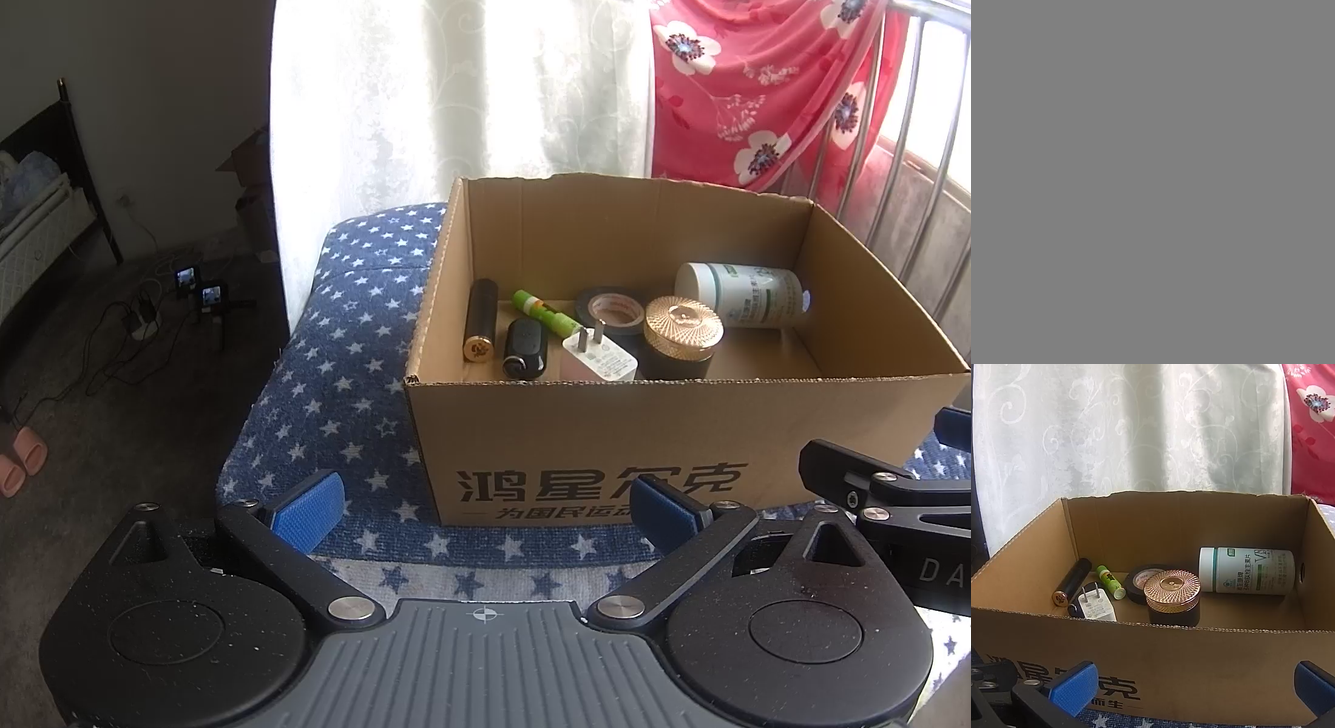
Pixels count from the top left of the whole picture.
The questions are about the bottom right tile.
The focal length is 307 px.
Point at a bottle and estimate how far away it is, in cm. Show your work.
Location: (1247, 576)
Edge pixels: (1249, 594), (1251, 547)
Apparent size = sqrt((1251 - 1249)^2 + (594 - 547)^2) = 47 px
Physical size: about 5.3 cm
Depth = focal length * physical size / apparent size = 307 * 5.3 / 47 = 34.6 cm
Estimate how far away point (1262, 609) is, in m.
0.34
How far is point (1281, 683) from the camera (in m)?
0.19
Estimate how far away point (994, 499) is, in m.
0.39
